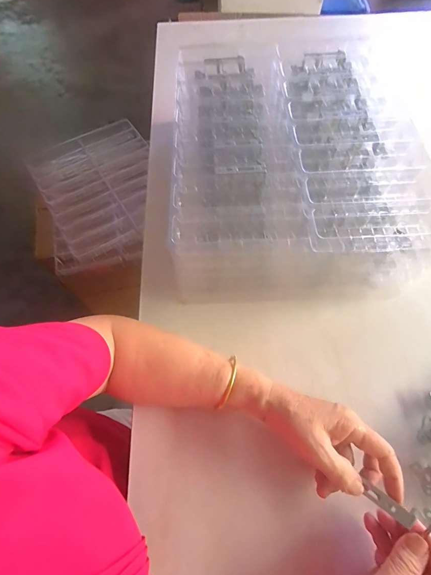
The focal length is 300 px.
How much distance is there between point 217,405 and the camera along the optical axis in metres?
0.344

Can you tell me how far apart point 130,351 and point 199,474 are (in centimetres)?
17.1

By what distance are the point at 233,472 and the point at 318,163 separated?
430mm

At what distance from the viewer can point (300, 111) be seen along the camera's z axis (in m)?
0.484

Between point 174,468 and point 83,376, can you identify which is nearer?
point 83,376

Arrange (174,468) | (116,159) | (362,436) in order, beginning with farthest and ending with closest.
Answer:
1. (116,159)
2. (174,468)
3. (362,436)

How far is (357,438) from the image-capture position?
0.297 metres

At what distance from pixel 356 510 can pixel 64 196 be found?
95.4 centimetres

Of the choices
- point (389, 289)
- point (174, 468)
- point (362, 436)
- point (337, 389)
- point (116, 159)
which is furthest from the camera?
point (116, 159)

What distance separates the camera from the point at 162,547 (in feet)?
1.032

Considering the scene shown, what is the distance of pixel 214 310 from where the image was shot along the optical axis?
44.3 cm

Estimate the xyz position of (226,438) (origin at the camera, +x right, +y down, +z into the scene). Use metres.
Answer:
(0.014, 0.191, 0.372)

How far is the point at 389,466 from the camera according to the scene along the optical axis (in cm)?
28.5

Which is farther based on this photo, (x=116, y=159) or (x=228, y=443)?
(x=116, y=159)

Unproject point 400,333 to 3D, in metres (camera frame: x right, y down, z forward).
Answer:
(0.268, 0.067, 0.428)

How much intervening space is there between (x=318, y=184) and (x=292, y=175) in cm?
4.4

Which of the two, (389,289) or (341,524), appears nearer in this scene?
(341,524)

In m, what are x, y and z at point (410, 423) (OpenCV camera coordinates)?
(0.246, 0.172, 0.369)

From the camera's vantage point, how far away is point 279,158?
1.471 feet

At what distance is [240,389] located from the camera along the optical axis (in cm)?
33.5

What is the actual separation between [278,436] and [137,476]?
176 mm

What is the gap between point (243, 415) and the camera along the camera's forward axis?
1.247 feet

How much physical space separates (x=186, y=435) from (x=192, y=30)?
3.414 feet
